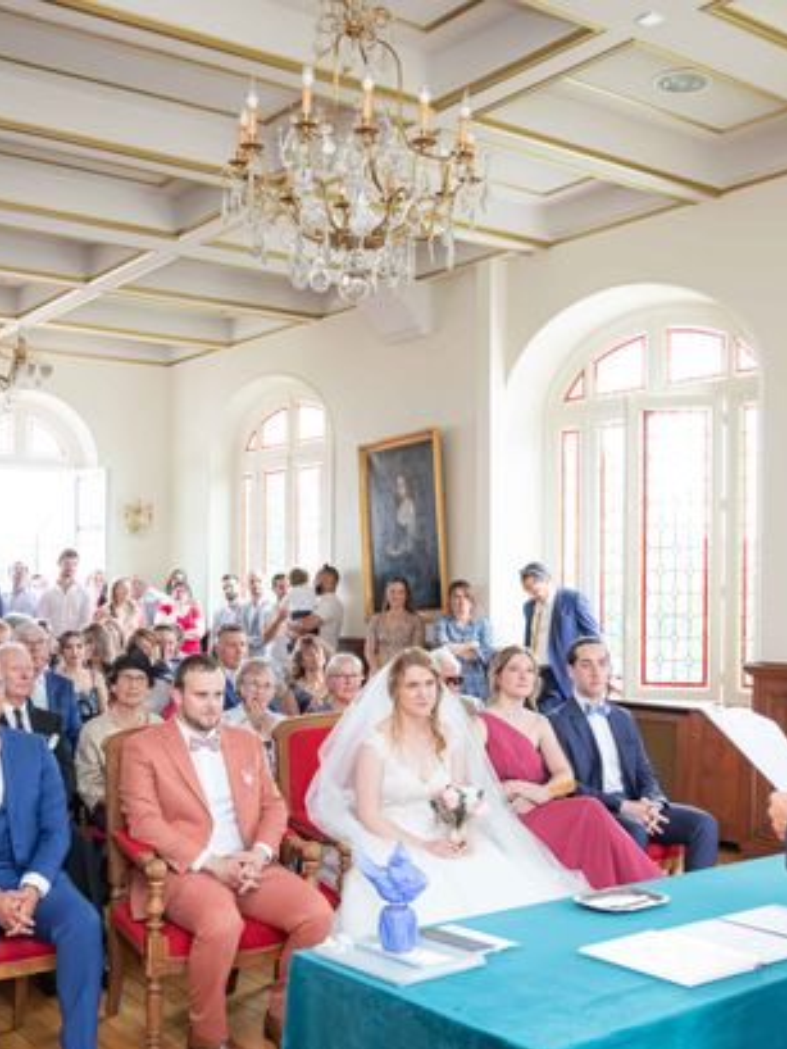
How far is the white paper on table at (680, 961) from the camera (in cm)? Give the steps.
Endpoints: (579, 949), (759, 964)
Real size: about 38.9 cm
Size in the image = sqrt((759 - 579)^2 + (964 - 949)^2) = 181 px
Focal length: about 1300 px
Distance from the camera = focal length * real size / size in the image = 1300 * 38.9 / 181 = 279.4 cm
